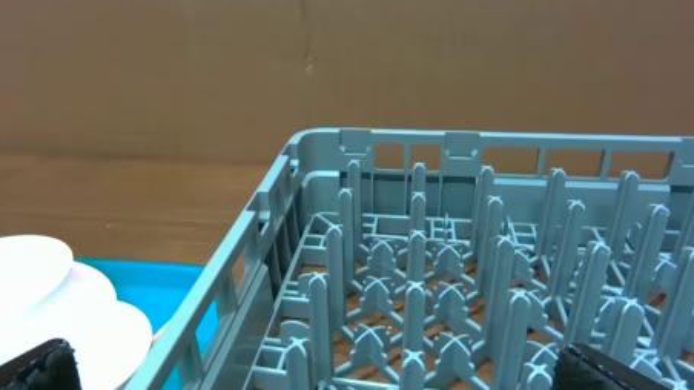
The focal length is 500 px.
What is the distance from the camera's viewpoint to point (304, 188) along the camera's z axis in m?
0.45

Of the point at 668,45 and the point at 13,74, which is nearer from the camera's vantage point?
the point at 668,45

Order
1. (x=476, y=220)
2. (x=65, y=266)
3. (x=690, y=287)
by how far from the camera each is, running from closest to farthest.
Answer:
(x=690, y=287), (x=65, y=266), (x=476, y=220)

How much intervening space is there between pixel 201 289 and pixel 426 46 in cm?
40.4

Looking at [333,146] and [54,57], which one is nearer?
[333,146]

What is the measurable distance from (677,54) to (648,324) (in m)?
0.31

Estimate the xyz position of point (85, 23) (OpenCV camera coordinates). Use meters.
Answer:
(-0.331, -0.216, 0.601)

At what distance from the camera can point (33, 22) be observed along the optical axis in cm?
61.2

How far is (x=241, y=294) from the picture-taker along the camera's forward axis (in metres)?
0.31

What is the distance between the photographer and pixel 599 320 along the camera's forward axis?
342mm

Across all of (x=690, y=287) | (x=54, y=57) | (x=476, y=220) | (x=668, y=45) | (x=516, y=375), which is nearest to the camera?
(x=516, y=375)

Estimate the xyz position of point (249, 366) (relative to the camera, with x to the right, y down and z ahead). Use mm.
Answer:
(-63, 110, 318)

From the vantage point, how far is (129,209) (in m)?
0.55

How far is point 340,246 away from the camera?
1.116ft

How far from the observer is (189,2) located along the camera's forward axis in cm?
57.0

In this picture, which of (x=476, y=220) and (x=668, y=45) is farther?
(x=668, y=45)

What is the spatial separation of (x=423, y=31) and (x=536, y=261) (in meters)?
0.27

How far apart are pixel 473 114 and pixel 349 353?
342 mm

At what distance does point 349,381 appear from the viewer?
301 millimetres

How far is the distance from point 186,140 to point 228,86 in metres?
0.10

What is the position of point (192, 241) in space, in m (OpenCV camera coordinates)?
(-0.153, 0.046, 0.486)

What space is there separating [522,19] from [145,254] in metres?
0.45

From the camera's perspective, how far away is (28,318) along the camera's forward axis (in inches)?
12.25
